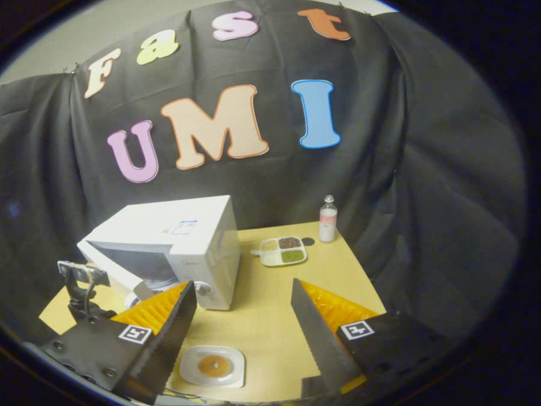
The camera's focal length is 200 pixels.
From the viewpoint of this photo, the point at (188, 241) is 35 cm away.
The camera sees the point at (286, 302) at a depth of 45 cm.
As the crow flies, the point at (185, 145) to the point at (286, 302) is 69 cm.
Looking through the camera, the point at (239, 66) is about 52 cm away.
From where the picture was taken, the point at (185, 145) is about 65 cm away.
